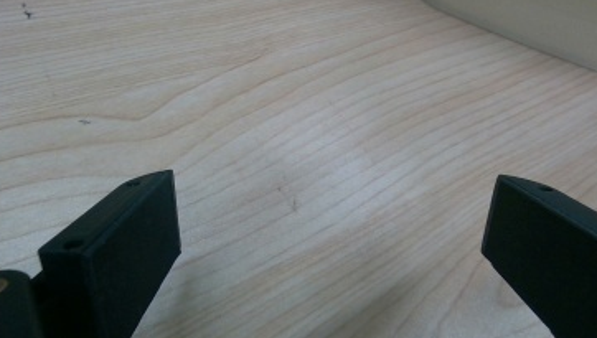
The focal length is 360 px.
- From where this photo was taken, how far away is pixel 233,38?
- ~6.6 inches.
- For this image, is pixel 12,197 less than 2 inches away from the camera? True or false?
- False.
- What is the Euclidean distance between pixel 233,38 and pixel 177,333?
- ~5.0 inches.
- How far from the camera would you say pixel 469,32 is?
- ~7.8 inches.
- Tell me how far into the scene pixel 177,333 sits, measured from the camera.
- ~3.9 inches.
- Is it pixel 51,32 or pixel 357,256 that's closer to the camera?
- Pixel 357,256.
- Quick one: depth of pixel 119,65?
- ~5.8 inches.
- Pixel 357,256 to pixel 469,32, how far?
- ~5.9 inches.
